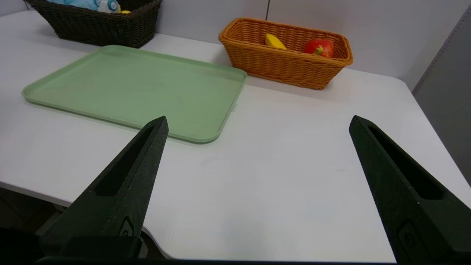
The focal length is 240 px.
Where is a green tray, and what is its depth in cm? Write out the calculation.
Pixel: (136, 90)
Endpoints: (52, 72), (232, 108)
Apparent size = √((232 - 52)² + (108 - 72)²) = 184 px
Real size ≈ 38.2 cm
Distance from the camera = focal length × real size / apparent size = 240 × 38.2 / 184 = 49.8 cm
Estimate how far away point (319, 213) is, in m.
0.308
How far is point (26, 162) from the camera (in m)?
0.328
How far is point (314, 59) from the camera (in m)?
0.477
